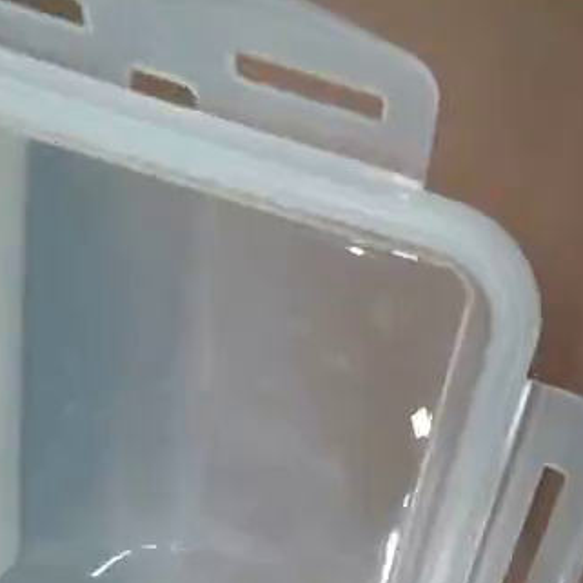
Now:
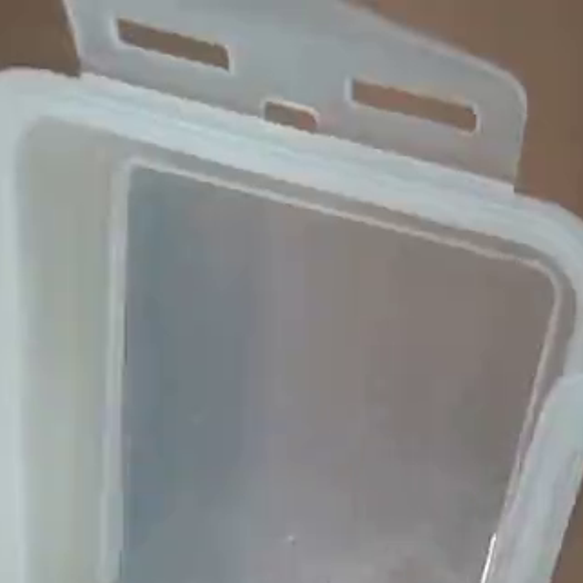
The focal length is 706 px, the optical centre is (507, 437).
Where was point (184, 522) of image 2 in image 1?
[70, 517]
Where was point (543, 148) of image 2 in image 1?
[499, 140]
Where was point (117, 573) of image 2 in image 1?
out of view
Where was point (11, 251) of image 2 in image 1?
out of view
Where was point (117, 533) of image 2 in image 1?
out of view
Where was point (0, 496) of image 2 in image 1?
out of view
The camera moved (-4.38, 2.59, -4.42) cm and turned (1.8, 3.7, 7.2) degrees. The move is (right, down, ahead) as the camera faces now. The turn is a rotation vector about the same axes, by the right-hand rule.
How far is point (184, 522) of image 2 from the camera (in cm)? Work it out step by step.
Match in image 1: (70, 517)
Lens distortion: small
Without the rotation = (70, 517) rotated by (-1.8, -3.7, -7.2) degrees = (18, 603)
Disparity in x = 18 - 184 = -166 px
Pixels from centre = 18 - 507 = -489 px
Depth = (focal length · move right - pixels from centre · move ahead) / disparity = (706 · (-4.38) - (-489) · (-4.42)) / (-166) = (-3092.28 - 2161.38) / (-166) = -5253.66 / (-166) = 31.6 cm
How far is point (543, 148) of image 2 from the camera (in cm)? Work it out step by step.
Match in image 1: (499, 140)
Lens distortion: small
Without the rotation = (499, 140) rotated by (-1.8, -3.7, -7.2) degrees = (418, 171)
Disparity in x = 418 - 543 = -125 px
Pixels from centre = 418 - 507 = -89 px
Depth = (focal length · move right - pixels from centre · move ahead) / disparity = (706 · (-4.38) - (-89) · (-4.42)) / (-125) = (-3092.28 - 393.38) / (-125) = -3485.66 / (-125) = 27.9 cm
